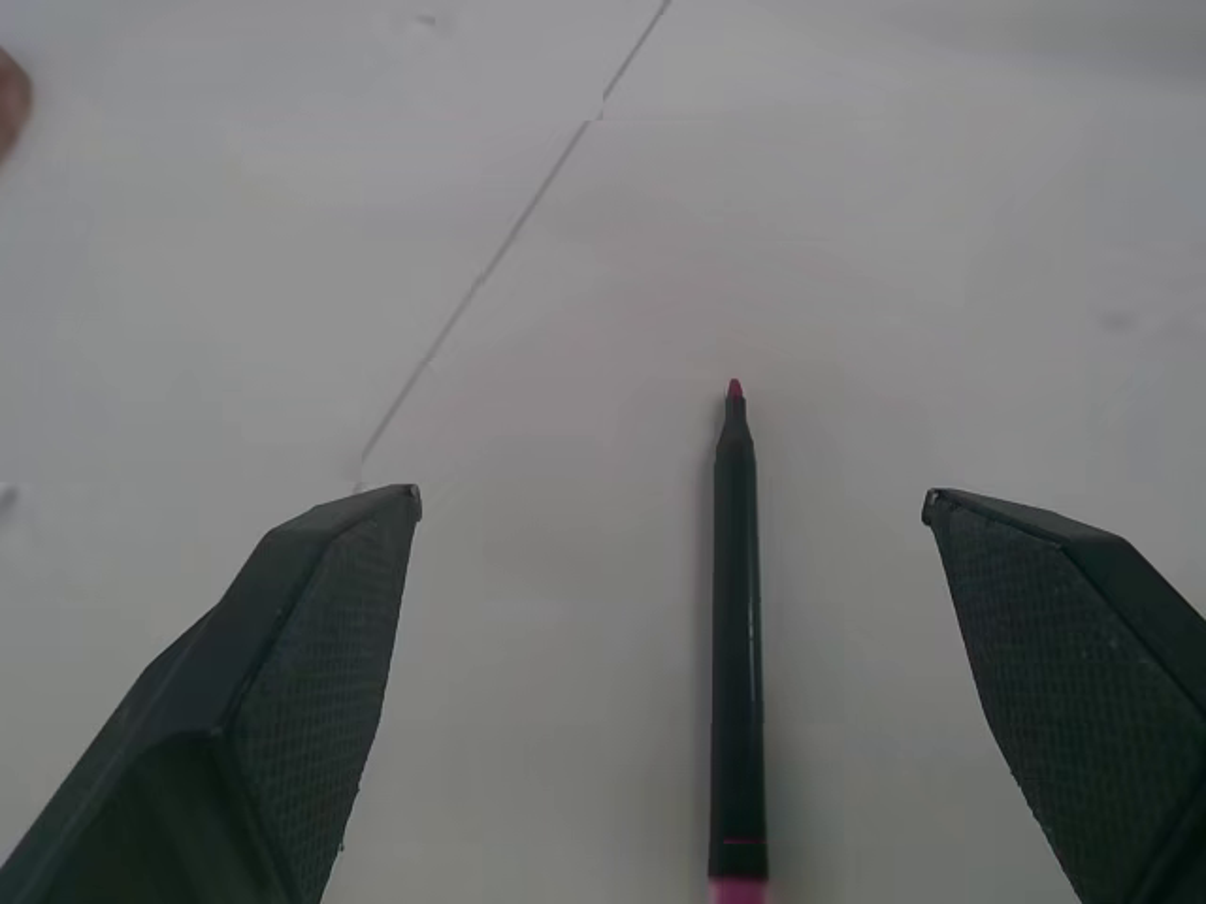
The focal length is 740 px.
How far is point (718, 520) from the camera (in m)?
0.180
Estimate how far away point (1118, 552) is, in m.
0.072
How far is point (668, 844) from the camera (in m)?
0.151
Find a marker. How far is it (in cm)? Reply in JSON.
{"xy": [739, 786], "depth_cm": 15.0}
